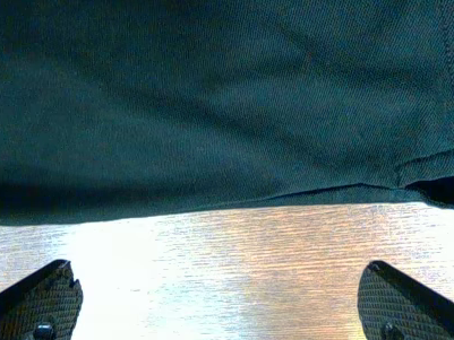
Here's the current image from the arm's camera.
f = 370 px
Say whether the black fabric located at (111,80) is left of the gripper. yes
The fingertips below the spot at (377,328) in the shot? No.
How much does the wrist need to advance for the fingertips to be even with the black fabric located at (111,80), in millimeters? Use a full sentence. Looking down the gripper's axis, the fingertips are behind the black fabric located at (111,80) by 98 millimeters.
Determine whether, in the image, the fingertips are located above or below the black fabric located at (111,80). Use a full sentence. The fingertips appear below the black fabric located at (111,80) in the image.
